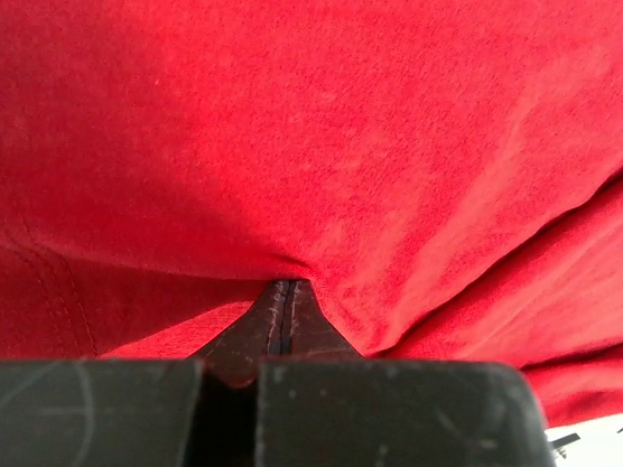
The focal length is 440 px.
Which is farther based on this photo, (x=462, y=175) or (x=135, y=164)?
(x=462, y=175)

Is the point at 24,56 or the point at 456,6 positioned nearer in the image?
the point at 24,56

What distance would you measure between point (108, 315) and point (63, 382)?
0.398 feet

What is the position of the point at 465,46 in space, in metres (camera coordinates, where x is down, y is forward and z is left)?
(-0.052, 0.123, -0.043)

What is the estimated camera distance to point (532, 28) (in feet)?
0.41

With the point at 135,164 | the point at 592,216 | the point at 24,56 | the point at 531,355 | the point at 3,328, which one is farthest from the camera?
the point at 531,355

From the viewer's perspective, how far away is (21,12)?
8.3cm

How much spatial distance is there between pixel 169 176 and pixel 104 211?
0.02 m

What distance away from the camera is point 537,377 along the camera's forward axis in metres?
0.34

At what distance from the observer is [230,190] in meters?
0.12

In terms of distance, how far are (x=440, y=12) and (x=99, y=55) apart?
84mm

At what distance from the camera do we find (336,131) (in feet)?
0.41

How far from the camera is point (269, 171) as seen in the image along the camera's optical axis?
0.13 m

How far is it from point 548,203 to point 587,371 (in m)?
0.24

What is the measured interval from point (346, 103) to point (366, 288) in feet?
0.27

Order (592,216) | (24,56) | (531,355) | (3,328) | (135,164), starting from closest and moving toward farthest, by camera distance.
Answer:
(24,56), (135,164), (3,328), (592,216), (531,355)

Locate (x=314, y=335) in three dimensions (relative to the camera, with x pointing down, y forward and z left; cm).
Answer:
(2.2, 9.3, -0.1)

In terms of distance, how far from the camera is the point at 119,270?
138 millimetres

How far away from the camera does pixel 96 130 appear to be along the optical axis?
0.342ft

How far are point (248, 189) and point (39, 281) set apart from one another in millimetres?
68

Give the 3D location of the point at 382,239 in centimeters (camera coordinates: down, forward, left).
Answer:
(0.2, 16.0, -2.6)

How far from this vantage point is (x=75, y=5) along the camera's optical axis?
85mm
